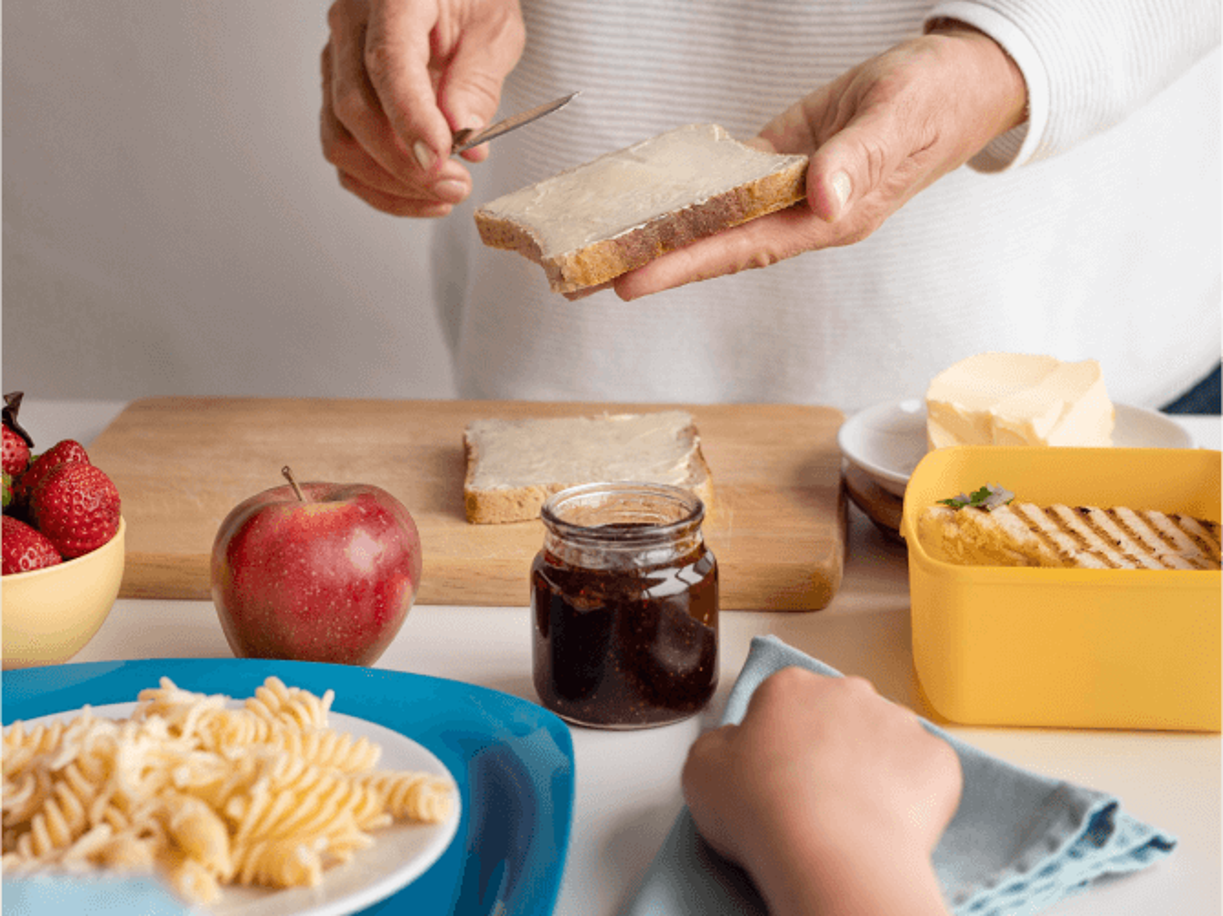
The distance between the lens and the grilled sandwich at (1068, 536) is 65.9 centimeters.
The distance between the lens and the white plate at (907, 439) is 84.2 centimeters.
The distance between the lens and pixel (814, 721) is 57.3 centimeters.
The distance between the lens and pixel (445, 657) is 70.8 centimeters.
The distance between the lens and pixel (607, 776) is 62.6 centimeters.
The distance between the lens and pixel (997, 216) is 100.0 centimeters.
